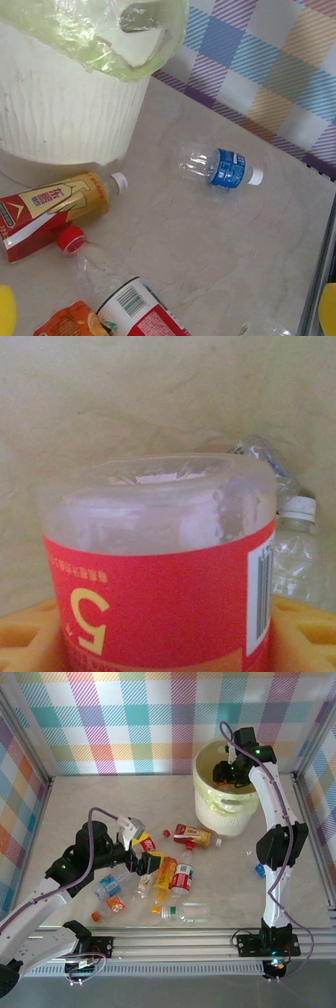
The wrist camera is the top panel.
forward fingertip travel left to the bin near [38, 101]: 25.7 centimeters.
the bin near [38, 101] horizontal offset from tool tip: Left: 13.2 centimeters.
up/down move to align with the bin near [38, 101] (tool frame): Up: 1.3 centimeters.
